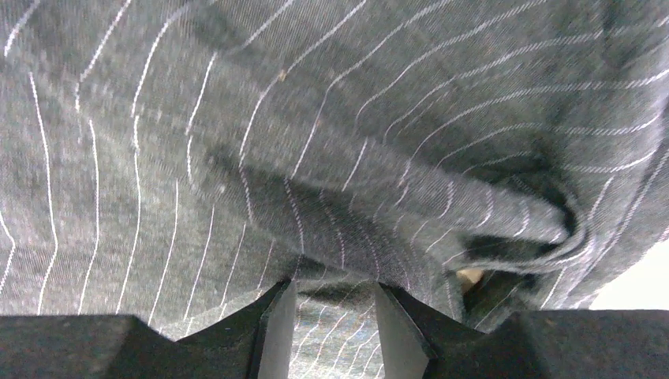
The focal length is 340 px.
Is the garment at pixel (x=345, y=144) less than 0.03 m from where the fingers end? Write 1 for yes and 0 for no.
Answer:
0
